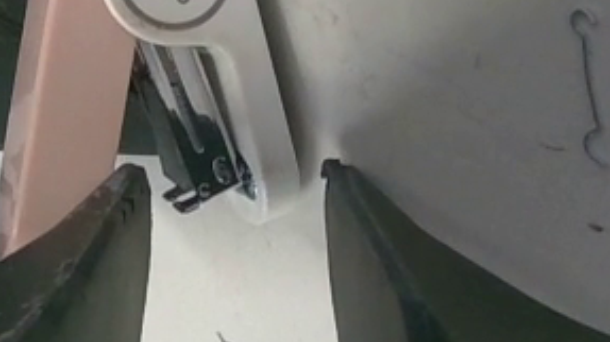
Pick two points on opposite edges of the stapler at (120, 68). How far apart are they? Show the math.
True size ~ 4.4 cm
Endpoints: (16, 81), (267, 50)
Size in pixels = sqrt((267 - 16)**2 + (81 - 50)**2) = 253 px
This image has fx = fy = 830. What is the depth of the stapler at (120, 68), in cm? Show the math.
Distance = focal length * true size / size in pixels = 830 * 4.4 / 253 = 14.4 cm
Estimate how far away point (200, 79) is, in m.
0.152
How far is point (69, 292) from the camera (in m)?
0.088
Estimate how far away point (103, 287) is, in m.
0.096
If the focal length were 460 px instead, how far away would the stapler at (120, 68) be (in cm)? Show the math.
Distance = focal length * true size / size in pixels = 460 * 4.4 / 253 = 8.0 cm
